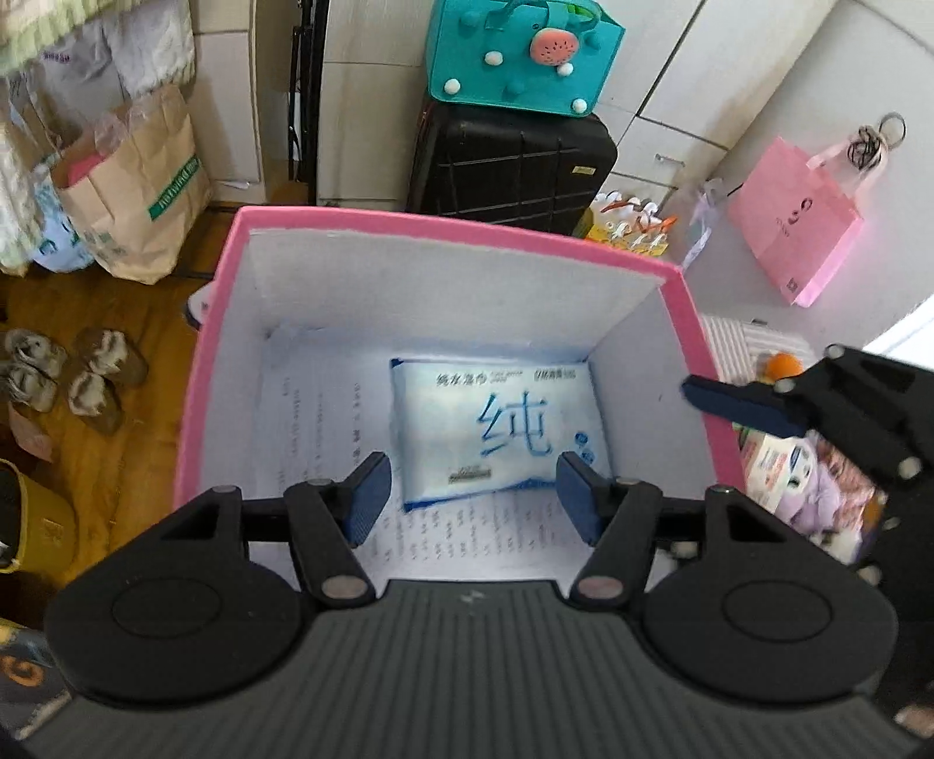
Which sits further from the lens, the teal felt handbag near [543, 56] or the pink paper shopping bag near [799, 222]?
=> I'd go with the pink paper shopping bag.
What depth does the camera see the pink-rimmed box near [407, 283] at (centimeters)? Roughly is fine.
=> Its depth is about 20 centimeters.
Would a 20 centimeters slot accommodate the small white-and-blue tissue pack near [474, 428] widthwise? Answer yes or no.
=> yes
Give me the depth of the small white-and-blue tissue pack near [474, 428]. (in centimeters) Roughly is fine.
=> Close to 24 centimeters.
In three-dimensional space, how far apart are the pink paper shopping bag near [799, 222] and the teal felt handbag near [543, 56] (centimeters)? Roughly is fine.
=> Around 64 centimeters.
